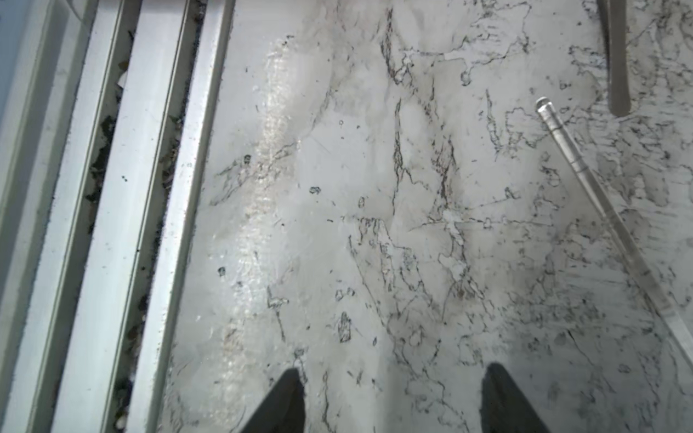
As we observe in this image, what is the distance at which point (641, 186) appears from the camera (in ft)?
0.485

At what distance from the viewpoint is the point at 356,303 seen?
16.0cm

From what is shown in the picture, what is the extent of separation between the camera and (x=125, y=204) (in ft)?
0.562

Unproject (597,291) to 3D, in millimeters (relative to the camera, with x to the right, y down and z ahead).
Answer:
(108, 30, 149)

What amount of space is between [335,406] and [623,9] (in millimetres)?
208

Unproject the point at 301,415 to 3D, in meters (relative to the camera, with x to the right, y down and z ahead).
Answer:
(-0.011, 0.047, 0.101)

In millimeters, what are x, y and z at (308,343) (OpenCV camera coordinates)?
(-15, 49, 162)

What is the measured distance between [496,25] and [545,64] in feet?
0.090

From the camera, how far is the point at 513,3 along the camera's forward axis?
0.154 meters

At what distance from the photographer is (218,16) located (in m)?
0.168

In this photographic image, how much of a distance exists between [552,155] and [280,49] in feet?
0.426

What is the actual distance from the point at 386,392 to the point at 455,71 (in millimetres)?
133

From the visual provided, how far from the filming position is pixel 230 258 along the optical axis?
0.545 feet

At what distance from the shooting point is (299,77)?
0.538ft

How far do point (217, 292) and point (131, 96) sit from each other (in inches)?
3.56

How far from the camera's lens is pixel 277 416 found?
0.081 m

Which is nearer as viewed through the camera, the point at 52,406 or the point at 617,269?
the point at 617,269

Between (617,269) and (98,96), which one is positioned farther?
(98,96)

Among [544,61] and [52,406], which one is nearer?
[544,61]

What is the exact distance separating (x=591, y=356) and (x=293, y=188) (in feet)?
0.469

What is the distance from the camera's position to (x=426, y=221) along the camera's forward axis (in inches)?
6.19
